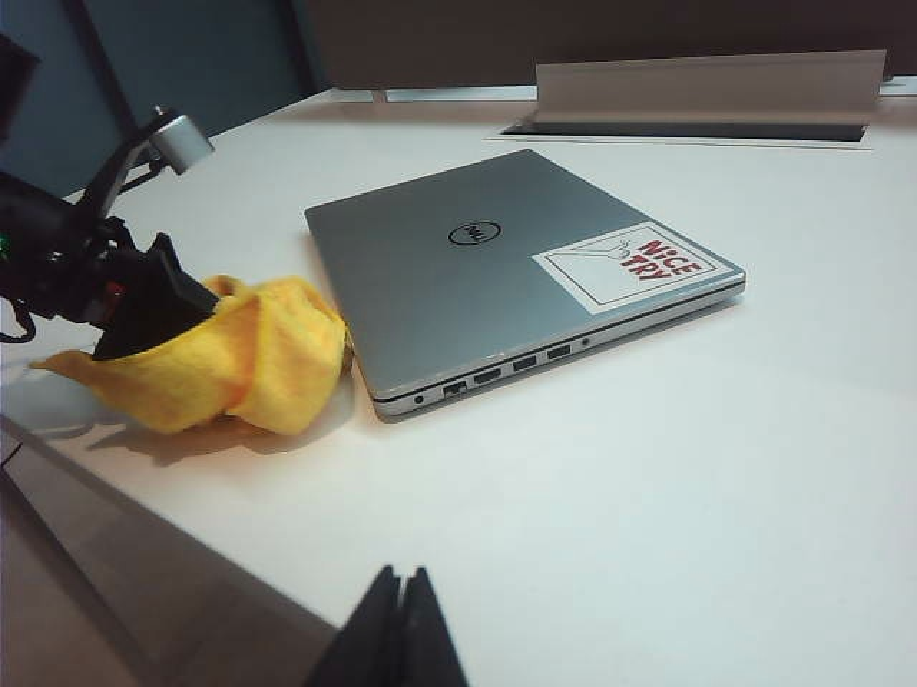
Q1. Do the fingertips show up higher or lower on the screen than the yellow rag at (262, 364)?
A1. lower

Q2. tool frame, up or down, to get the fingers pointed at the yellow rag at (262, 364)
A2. down

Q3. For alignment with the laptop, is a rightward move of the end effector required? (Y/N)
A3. Y

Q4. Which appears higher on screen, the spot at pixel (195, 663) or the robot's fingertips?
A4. the robot's fingertips

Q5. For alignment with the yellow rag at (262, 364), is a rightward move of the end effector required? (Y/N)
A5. N

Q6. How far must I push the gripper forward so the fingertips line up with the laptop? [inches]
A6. 13

